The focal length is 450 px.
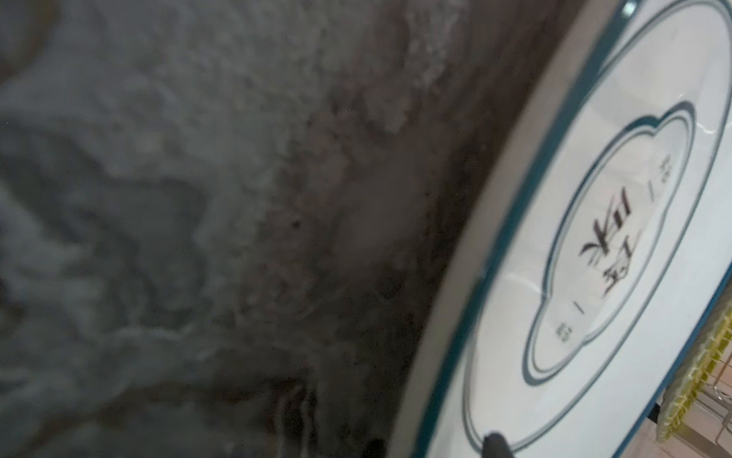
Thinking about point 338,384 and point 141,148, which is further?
point 338,384

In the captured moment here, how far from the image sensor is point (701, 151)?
0.12m

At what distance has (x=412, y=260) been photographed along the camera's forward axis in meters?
0.08

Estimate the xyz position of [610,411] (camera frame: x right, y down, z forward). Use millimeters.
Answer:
(96, 67, 168)

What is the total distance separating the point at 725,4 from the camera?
0.08 m

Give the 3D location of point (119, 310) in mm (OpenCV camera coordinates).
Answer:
(-25, 8, 53)

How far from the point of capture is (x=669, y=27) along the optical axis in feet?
0.25

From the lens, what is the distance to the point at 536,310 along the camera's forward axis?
0.341 feet

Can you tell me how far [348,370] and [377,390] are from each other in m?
0.01

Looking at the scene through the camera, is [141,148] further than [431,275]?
No

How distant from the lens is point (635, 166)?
0.326 feet

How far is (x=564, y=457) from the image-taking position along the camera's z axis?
0.16m

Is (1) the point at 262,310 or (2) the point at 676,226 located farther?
(2) the point at 676,226

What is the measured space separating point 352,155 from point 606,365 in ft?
0.45

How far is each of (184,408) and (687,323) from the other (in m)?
0.21

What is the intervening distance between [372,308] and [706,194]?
13.4cm

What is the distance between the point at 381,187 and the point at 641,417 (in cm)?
19.5

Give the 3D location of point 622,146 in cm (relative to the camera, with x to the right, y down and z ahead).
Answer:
(5.7, -1.7, 9.2)

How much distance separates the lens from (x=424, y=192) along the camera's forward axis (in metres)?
0.07

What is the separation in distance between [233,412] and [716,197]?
0.17m

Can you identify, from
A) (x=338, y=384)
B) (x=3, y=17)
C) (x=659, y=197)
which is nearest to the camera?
(x=3, y=17)

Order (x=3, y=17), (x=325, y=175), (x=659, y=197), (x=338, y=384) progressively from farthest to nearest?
1. (x=659, y=197)
2. (x=338, y=384)
3. (x=325, y=175)
4. (x=3, y=17)

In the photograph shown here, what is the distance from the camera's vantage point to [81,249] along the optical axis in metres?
0.05
